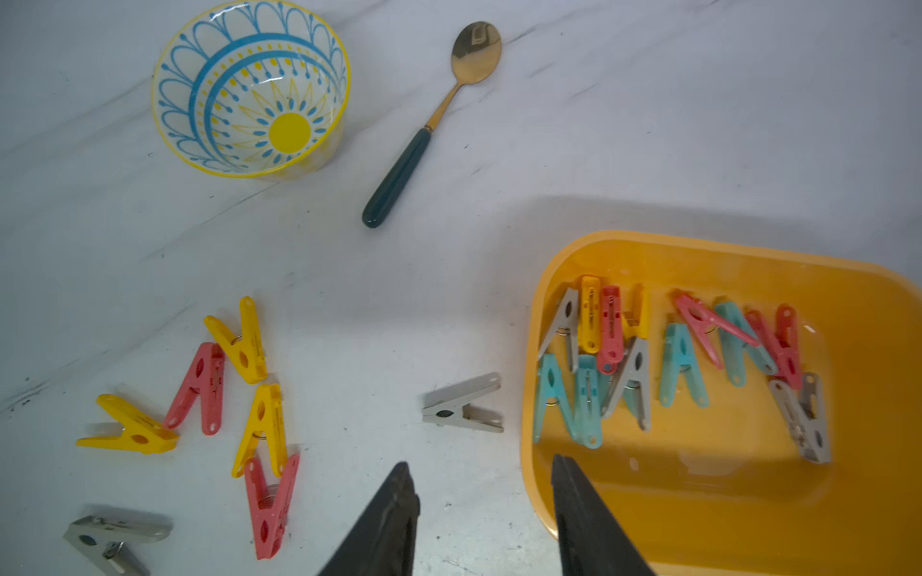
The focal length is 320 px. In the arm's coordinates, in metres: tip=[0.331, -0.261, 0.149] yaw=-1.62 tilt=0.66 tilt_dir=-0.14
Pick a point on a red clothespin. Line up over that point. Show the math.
Red clothespin: at (203, 382)
Where the gripper would land: (460, 404)
Gap right in the picture ≈ -0.169 m
Gap up in the picture ≈ 0.015 m
Picture right, in the arm's axes = (cos(yaw), sin(yaw)) = (cos(-1.62), sin(-1.62)) = (-0.049, -0.999)
Picture up, in the arm's axes = (-sin(yaw), cos(yaw)) = (0.999, -0.049)
Move = gap right × picture right + gap up × picture up = -0.169 × (-0.049, -0.999) + 0.015 × (0.999, -0.049) = (0.023, 0.168) m
New position = tip + move = (0.331, -0.261) + (0.023, 0.168) = (0.354, -0.093) m
Length of the move = √(0.023² + 0.168²) = 0.170 m
Lined up before moving (within 0.02 m)? 0.170 ≥ 0.02, so no
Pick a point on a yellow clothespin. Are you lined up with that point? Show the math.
Yellow clothespin: at (145, 437)
Where the gripper would land: (460, 404)
Gap right in the picture ≈ -0.204 m
Gap up in the picture ≈ -0.018 m
Picture right, in the arm's axes = (cos(yaw), sin(yaw)) = (cos(-1.62), sin(-1.62)) = (-0.049, -0.999)
Picture up, in the arm's axes = (-sin(yaw), cos(yaw)) = (0.999, -0.049)
Move = gap right × picture right + gap up × picture up = -0.204 × (-0.049, -0.999) + (-0.018) × (0.999, -0.049) = (-0.008, 0.205) m
New position = tip + move = (0.331, -0.261) + (-0.008, 0.205) = (0.323, -0.056) m
Length of the move = √((-0.008)² + 0.205²) = 0.205 m
Lined up (within 0.02 m)? 0.205 ≥ 0.02, so no
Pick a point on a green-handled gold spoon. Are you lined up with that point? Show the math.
Green-handled gold spoon: at (478, 44)
Where the gripper would land: (460, 404)
Gap right in the picture ≈ 0.011 m
Gap up in the picture ≈ 0.258 m
Picture right, in the arm's axes = (cos(yaw), sin(yaw)) = (cos(-1.62), sin(-1.62)) = (-0.049, -0.999)
Picture up, in the arm's axes = (-sin(yaw), cos(yaw)) = (0.999, -0.049)
Move = gap right × picture right + gap up × picture up = 0.011 × (-0.049, -0.999) + 0.258 × (0.999, -0.049) = (0.257, -0.024) m
New position = tip + move = (0.331, -0.261) + (0.257, -0.024) = (0.588, -0.285) m
Length of the move = √(0.257² + (-0.024)²) = 0.258 m
Lined up (within 0.02 m)? 0.258 ≥ 0.02, so no
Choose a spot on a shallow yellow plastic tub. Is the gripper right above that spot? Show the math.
Shallow yellow plastic tub: at (715, 497)
Where the gripper would land: (460, 404)
Gap right in the picture ≈ 0.175 m
Gap up in the picture ≈ -0.058 m
Picture right, in the arm's axes = (cos(yaw), sin(yaw)) = (cos(-1.62), sin(-1.62)) = (-0.049, -0.999)
Picture up, in the arm's axes = (-sin(yaw), cos(yaw)) = (0.999, -0.049)
Move = gap right × picture right + gap up × picture up = 0.175 × (-0.049, -0.999) + (-0.058) × (0.999, -0.049) = (-0.067, -0.172) m
New position = tip + move = (0.331, -0.261) + (-0.067, -0.172) = (0.264, -0.433) m
Length of the move = √((-0.067)² + (-0.172)²) = 0.185 m
Lined up (within 0.02 m)? 0.185 ≥ 0.02, so no
